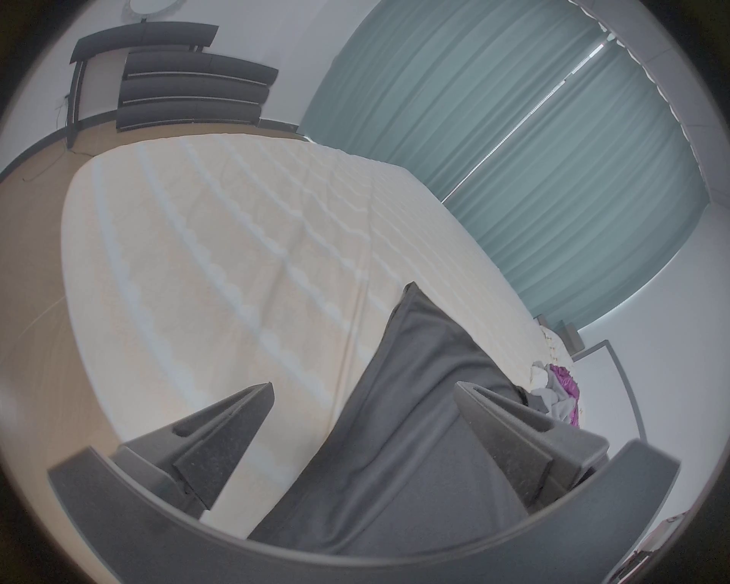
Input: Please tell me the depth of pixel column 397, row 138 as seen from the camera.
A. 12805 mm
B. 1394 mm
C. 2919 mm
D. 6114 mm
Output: B.
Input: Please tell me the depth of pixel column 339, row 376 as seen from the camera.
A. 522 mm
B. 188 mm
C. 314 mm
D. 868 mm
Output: B.
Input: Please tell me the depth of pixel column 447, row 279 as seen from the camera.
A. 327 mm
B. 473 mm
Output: B.
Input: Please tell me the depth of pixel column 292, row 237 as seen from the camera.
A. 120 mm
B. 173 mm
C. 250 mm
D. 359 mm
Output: C.
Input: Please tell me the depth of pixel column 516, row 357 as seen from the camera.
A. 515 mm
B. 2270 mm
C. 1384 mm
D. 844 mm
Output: A.
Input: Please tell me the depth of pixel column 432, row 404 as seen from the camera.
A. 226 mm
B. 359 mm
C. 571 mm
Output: A.
